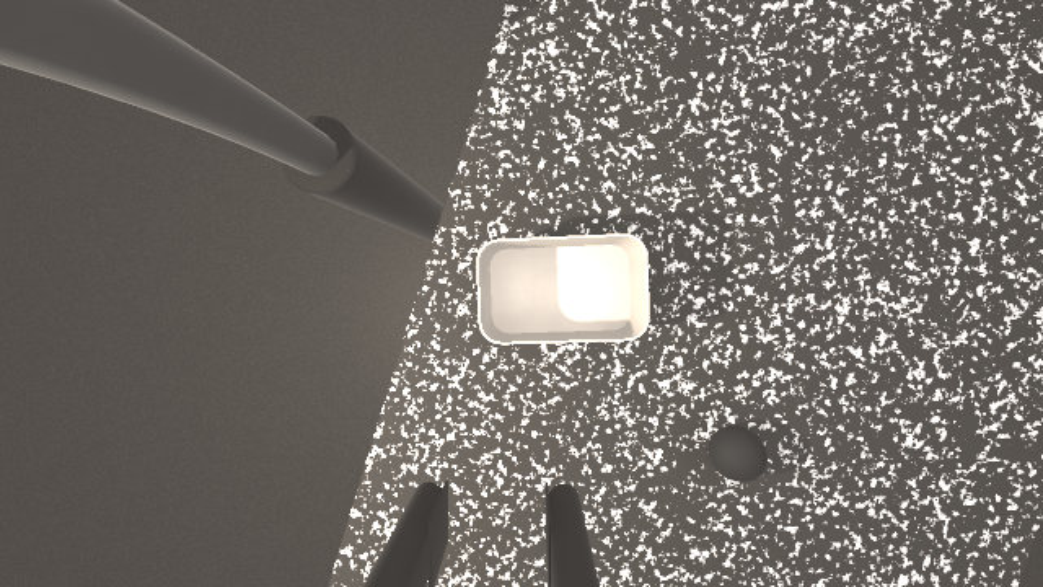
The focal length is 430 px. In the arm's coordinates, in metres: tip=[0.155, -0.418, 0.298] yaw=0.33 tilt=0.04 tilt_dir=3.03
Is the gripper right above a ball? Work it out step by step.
Ball: pixel (737, 454)
Going straight down, the gripper lands at: (534, 347)
Offset right in the picture: about 0.207 m
Offset up in the picture: about -0.098 m
Picture right, in the arm's axes = (cos(yaw), sin(yaw)) = (cos(0.33), sin(0.33)) = (0.946, 0.324)
Picture up, in the arm's axes = (-sin(yaw), cos(yaw)) = (-0.324, 0.946)
Move = offset right * picture right + offset up * picture up = 0.207 * (0.946, 0.324) + (-0.098) * (-0.324, 0.946) = (0.228, -0.026) m
Target = tip + move = (0.155, -0.418) + (0.228, -0.026) = (0.383, -0.444) m
Length of the move = sqrt(0.228^2 + (-0.026)^2) = 0.229 m
Lined up (within 0.02 m)? 0.229 >= 0.02, so no
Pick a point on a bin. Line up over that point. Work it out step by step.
Bin: pixel (563, 289)
Going straight down, the gripper lands at: (534, 347)
Offset right in the picture: about 0.033 m
Offset up in the picture: about 0.067 m
Picture right, in the arm's axes = (cos(yaw), sin(yaw)) = (cos(0.33), sin(0.33)) = (0.946, 0.324)
Picture up, in the arm's axes = (-sin(yaw), cos(yaw)) = (-0.324, 0.946)
Move = offset right * picture right + offset up * picture up = 0.033 * (0.946, 0.324) + 0.067 * (-0.324, 0.946) = (0.010, 0.074) m
Target = tip + move = (0.155, -0.418) + (0.010, 0.074) = (0.165, -0.344) m
Length of the move = sqrt(0.010^2 + 0.074^2) = 0.075 m
Lined up to begin with (within 0.02 m)? 0.075 >= 0.02, so no
